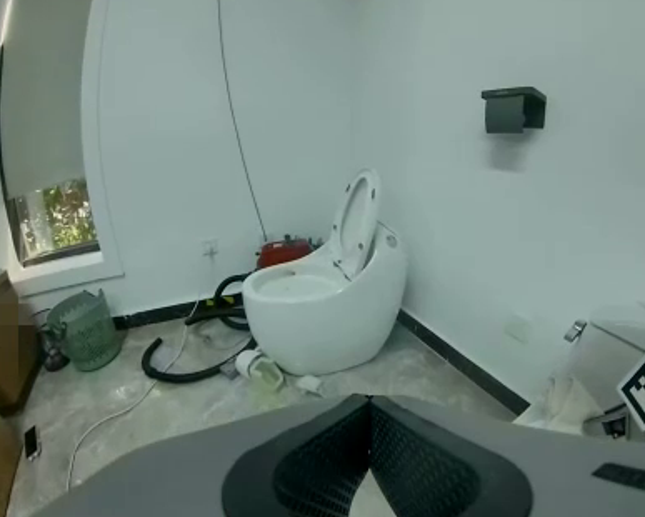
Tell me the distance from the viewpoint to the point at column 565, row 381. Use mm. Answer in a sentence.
The point at column 565, row 381 sits 319 mm from the camera.
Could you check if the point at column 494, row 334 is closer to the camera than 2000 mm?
Yes
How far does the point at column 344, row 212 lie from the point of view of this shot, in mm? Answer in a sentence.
The point at column 344, row 212 lies at roughly 1165 mm from the camera.
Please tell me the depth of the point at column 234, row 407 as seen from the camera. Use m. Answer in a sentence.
The range from the camera to the point at column 234, row 407 is 0.917 m.
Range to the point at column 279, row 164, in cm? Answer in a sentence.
The distance between the lens and the point at column 279, row 164 is 151.3 cm.
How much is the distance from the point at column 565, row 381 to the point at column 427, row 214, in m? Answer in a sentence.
The direct distance between the point at column 565, row 381 and the point at column 427, row 214 works out to 0.898 m.
